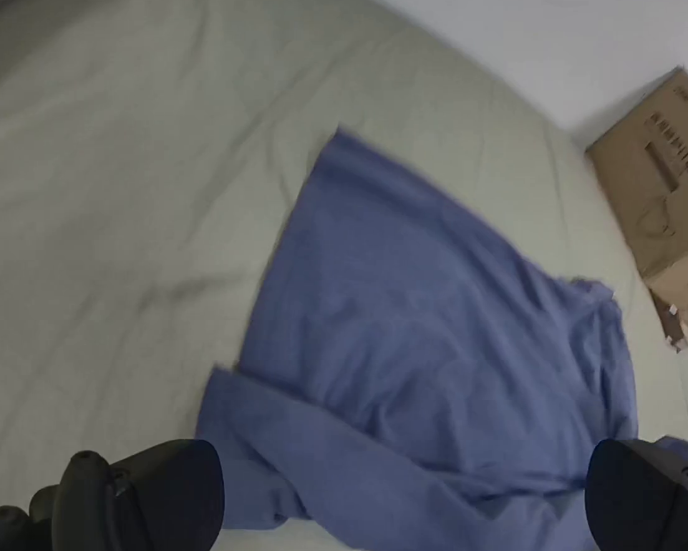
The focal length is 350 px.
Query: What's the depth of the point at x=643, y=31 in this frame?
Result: Estimated at 63.3 centimetres.
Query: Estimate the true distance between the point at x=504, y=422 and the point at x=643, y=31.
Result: They're about 120.4 centimetres apart.
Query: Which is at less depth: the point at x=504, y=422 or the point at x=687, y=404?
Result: The closer one is the point at x=504, y=422.
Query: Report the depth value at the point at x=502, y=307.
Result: It's about 37.7 centimetres away.
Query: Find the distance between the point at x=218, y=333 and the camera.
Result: Somewhere near 24.2 centimetres.
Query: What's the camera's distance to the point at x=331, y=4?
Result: The camera is 63.0 centimetres from the point at x=331, y=4.
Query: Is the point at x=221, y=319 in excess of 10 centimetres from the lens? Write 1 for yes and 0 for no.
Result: 1
